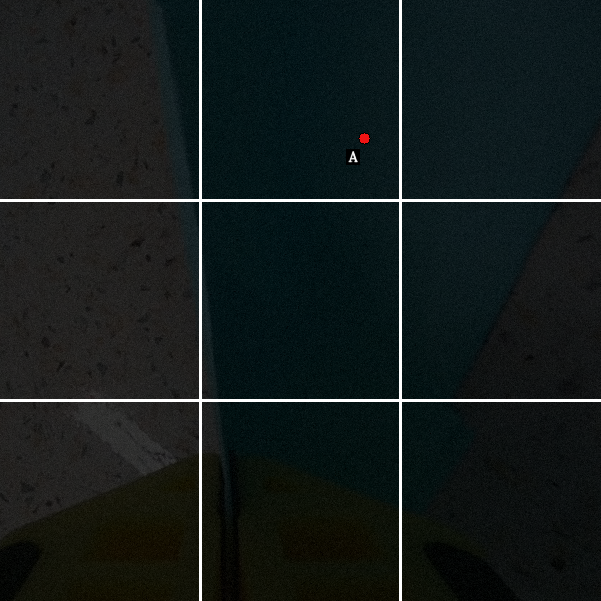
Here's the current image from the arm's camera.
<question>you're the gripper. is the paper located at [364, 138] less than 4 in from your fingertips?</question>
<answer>yes</answer>
